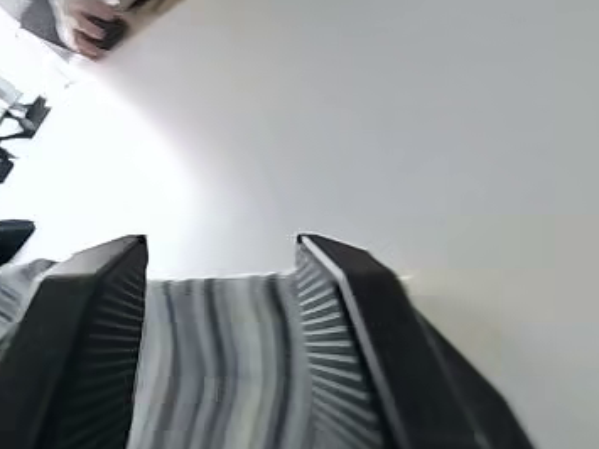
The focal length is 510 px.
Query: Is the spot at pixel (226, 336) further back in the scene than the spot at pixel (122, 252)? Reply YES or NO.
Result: YES
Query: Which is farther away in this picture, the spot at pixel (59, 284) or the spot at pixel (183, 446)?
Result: The spot at pixel (183, 446)
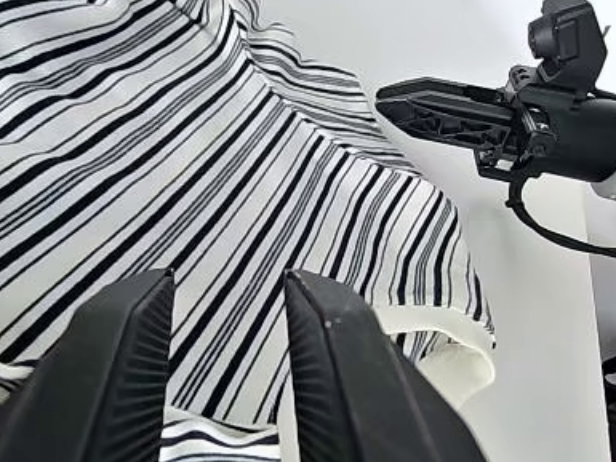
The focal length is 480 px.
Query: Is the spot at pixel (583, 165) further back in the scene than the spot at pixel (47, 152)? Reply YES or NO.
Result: YES
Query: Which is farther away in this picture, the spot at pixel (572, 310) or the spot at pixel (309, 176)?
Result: The spot at pixel (572, 310)
